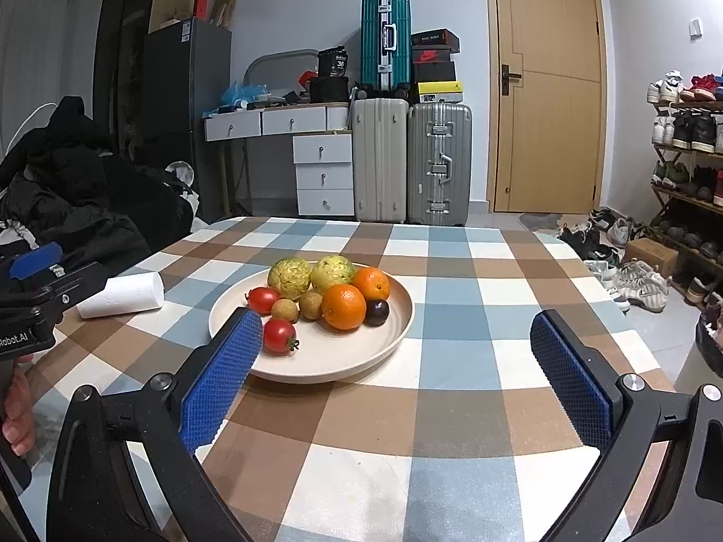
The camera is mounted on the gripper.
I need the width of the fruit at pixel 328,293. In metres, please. About 0.041 metres, judging by the image.
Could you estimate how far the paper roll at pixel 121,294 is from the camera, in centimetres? Around 26.3 centimetres.
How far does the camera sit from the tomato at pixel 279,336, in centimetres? Around 24.4 centimetres.
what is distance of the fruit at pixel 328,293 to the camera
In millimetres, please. About 285 millimetres.
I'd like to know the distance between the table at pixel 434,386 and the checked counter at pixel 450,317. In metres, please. My estimate is 0.099 metres.
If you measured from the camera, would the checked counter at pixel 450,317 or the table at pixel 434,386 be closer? The table is in front.
